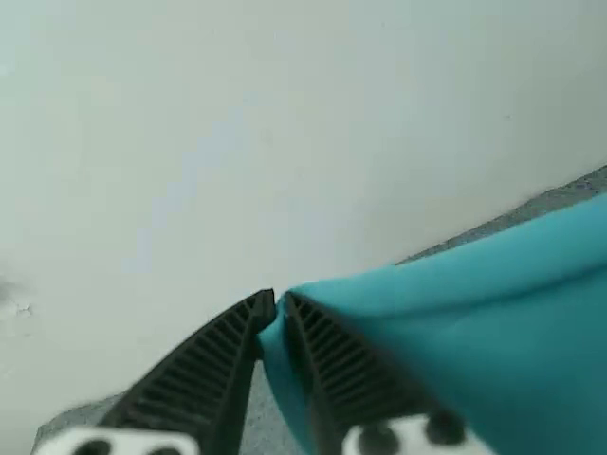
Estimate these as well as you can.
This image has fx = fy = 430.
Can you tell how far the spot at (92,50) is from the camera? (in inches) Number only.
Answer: 14.8
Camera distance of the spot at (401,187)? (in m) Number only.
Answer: 0.520
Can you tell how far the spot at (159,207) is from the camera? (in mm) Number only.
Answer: 468
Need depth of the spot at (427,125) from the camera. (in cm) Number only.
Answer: 48.4
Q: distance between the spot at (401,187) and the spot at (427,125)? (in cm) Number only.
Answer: 7.8
